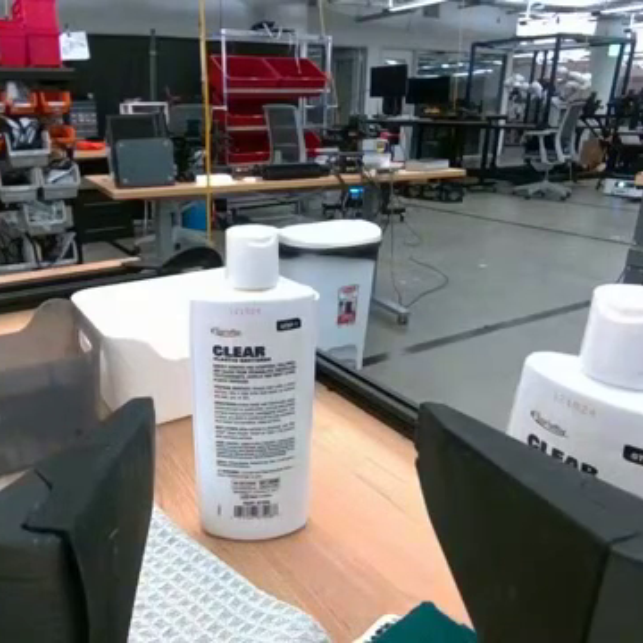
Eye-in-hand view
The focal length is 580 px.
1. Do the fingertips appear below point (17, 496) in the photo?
No.
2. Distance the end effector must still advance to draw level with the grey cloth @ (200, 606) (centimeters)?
12.3 centimeters along the approach axis.
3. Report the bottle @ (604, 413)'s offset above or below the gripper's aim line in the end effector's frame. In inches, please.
The TCP, moving up or down in the gripper's frame to center on the bottle @ (604, 413), needs to go 1.4 inches down.
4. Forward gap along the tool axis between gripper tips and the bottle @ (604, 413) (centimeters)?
That'd be 6.6 centimeters.
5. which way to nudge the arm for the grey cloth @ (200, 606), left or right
That's left.
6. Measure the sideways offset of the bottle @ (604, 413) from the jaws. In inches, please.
About 4.2 inches right, I think.
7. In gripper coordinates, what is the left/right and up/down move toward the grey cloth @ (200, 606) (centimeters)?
It's 2.9 centimeters left and 17.6 centimeters down in the gripper's frame.
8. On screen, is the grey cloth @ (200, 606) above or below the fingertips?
In the photo, the grey cloth @ (200, 606) is below the fingertips.
